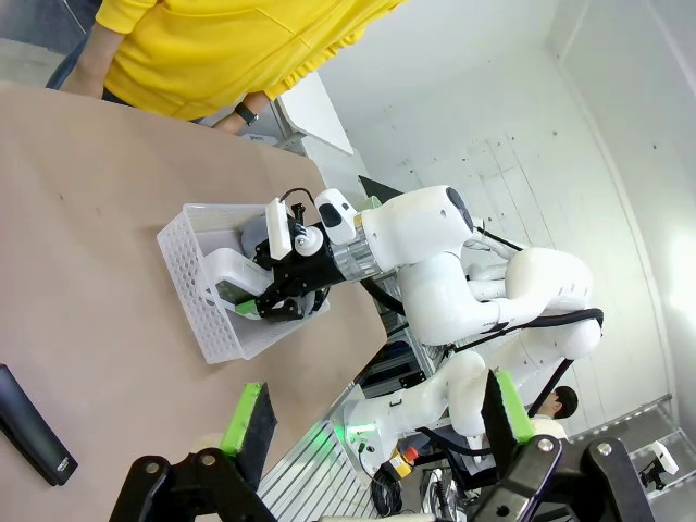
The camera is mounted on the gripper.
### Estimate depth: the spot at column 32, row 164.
approx. 0.34 metres

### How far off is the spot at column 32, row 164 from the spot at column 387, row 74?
approx. 2.70 metres

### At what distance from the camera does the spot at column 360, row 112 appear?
approx. 3.03 metres

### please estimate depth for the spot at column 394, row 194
approx. 2.37 metres

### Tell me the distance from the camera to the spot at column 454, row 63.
approx. 2.68 metres

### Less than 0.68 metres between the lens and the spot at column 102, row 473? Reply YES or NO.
YES

